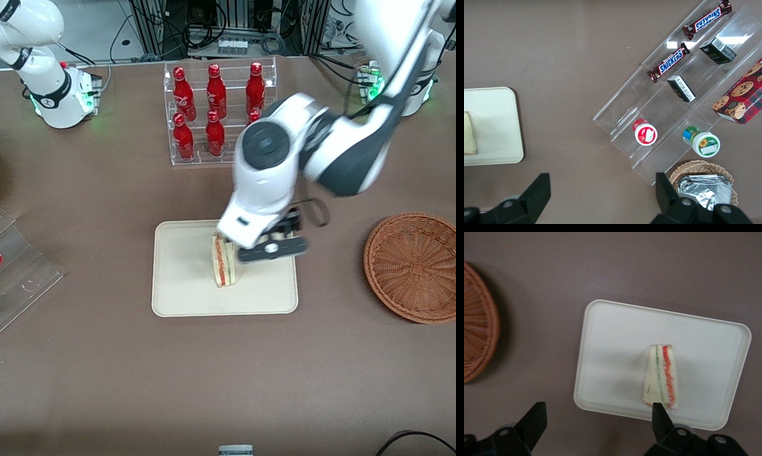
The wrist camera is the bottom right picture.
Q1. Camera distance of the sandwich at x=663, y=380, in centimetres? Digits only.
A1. 42.4

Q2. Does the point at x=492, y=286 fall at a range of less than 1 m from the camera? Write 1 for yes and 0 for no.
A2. 1

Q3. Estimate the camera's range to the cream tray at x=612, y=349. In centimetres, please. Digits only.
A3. 42.1

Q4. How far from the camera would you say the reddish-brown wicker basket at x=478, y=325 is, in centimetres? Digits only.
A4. 41.1

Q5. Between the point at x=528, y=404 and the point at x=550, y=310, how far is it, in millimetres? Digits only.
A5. 240

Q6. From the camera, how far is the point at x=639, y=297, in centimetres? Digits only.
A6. 40.2

